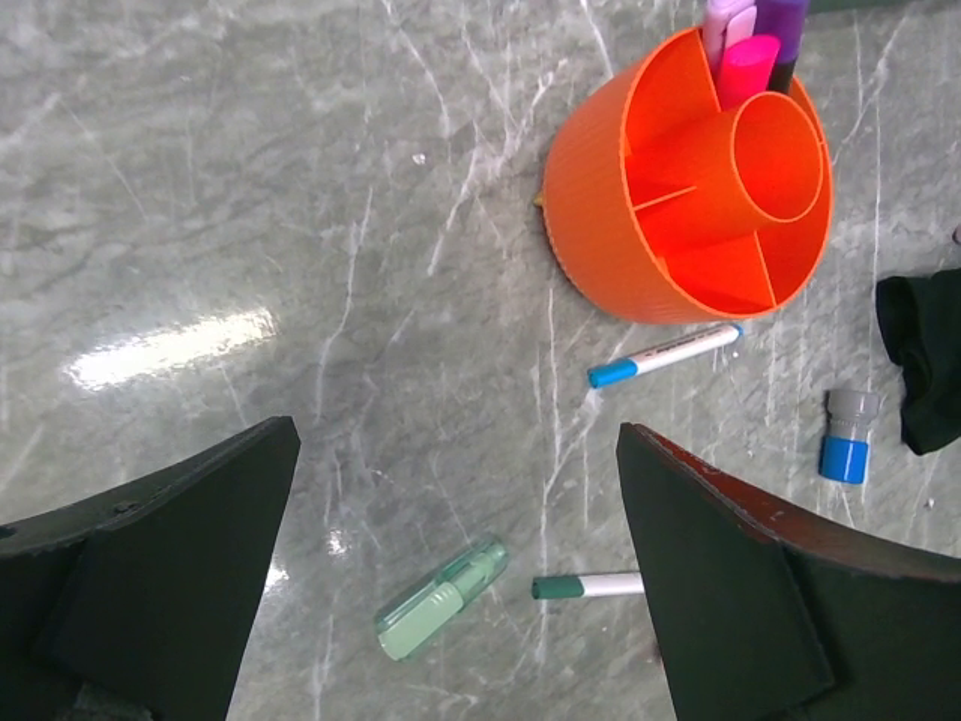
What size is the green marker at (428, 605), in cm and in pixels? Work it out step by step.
Actual size ≈ 8.5 cm
Opposite edges: (381, 644), (503, 547)
Size in the image = sqrt((503 - 381)^2 + (644 - 547)^2) = 156 px
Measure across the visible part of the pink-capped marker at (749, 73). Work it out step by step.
Actual size ≈ 2.4 cm
Opposite edges: (720, 64), (767, 79)
Size in the image = sqrt((767 - 720)^2 + (79 - 64)^2) = 49 px
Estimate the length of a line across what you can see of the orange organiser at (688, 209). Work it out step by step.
Actual size ≈ 15.9 cm
Opposite edges: (565, 126), (820, 255)
Size in the image = sqrt((820 - 565)^2 + (255 - 126)^2) = 286 px
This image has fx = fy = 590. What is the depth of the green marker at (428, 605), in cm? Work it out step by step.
Depth = focal length * actual size / size in the image = 590 * 8.5 / 156 = 32.1 cm
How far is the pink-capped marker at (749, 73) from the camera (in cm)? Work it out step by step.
Depth = focal length * actual size / size in the image = 590 * 2.4 / 49 = 28.9 cm
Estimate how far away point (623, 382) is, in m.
0.384
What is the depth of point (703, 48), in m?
0.289
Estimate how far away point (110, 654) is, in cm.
7.6
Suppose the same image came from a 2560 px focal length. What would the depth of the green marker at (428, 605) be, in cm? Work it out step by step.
Depth = focal length * actual size / size in the image = 2560 * 8.5 / 156 = 139.5 cm
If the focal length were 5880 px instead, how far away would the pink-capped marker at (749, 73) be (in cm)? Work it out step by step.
Depth = focal length * actual size / size in the image = 5880 * 2.4 / 49 = 288.0 cm
